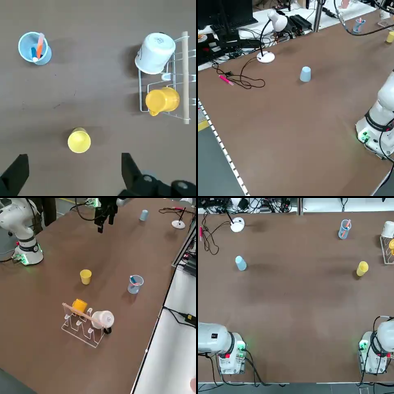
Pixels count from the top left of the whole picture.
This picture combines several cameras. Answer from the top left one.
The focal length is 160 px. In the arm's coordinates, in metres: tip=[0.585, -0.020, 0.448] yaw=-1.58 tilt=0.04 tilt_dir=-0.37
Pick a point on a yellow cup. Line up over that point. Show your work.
Yellow cup: at (79, 141)
Going straight down, the gripper lands at: (81, 104)
Error right in the picture ~ -0.008 m
Error up in the picture ~ -0.125 m
Picture right, in the arm's axes = (cos(yaw), sin(yaw)) = (cos(-1.58), sin(-1.58)) = (-0.009, -1.000)
Picture up, in the arm's axes = (-sin(yaw), cos(yaw)) = (1.000, -0.009)
Move = error right * picture right + error up * picture up = -0.008 * (-0.009, -1.000) + (-0.125) * (1.000, -0.009) = (-0.125, 0.009) m
Goal = tip + move = (0.585, -0.020) + (-0.125, 0.009) = (0.460, -0.011) m
Length of the move = sqrt((-0.125)**2 + 0.009**2) = 0.125 m
Lined up before moving (within 0.02 m)? 0.125 >= 0.02, so no
